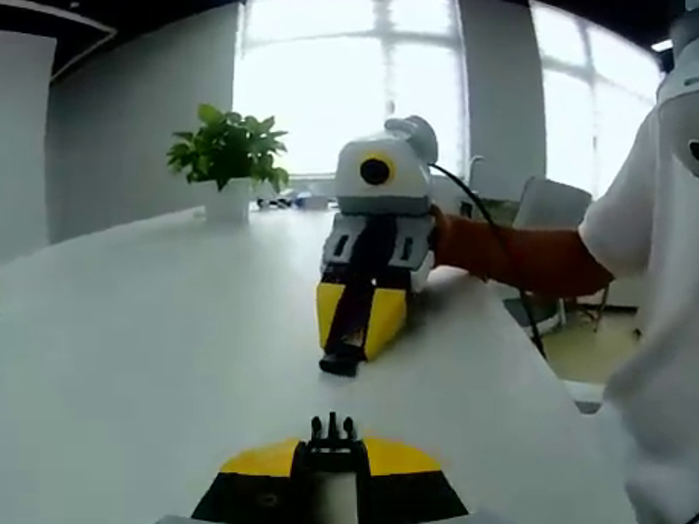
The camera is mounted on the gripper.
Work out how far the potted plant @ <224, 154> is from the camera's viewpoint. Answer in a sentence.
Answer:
It's roughly 79.2 cm from the lens.
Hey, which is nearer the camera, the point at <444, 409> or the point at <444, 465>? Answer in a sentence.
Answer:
Pretty sure it's the point at <444, 465>.
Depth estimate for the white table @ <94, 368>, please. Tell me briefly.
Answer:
Roughly 15.5 cm.
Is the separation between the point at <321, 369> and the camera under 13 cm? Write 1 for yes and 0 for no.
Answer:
0
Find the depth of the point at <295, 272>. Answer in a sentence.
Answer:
I'd say 37.7 cm.
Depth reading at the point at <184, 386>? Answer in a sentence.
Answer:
The camera is 15.5 cm from the point at <184, 386>.
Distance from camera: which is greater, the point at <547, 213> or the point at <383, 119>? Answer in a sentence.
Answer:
The point at <383, 119> is further away.
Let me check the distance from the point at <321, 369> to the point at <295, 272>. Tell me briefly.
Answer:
Roughly 20.6 cm in a straight line.
